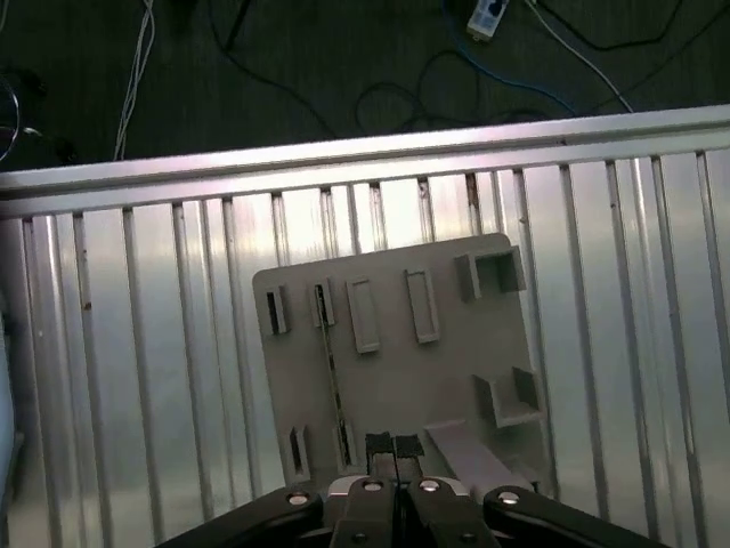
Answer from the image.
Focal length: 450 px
Input: Quick one: pixel [429, 22] or pixel [151, 496], which is farther out from the camera?
Output: pixel [429, 22]
Input: Tell me the distance from the camera to pixel [532, 90]. (Unit: millimeters)
Output: approx. 1221 millimeters
Input: Depth of pixel [587, 369] from the viewer in millimeters?
Output: approx. 368 millimeters
Input: How far apart, point to point, are pixel [200, 138] and pixel [587, 369] in millimeters?
Output: approx. 1123 millimeters
Input: Need the camera-distance difference: pixel [200, 138] minus pixel [245, 328]. (Unit: millimeters)
Output: approx. 831 millimeters
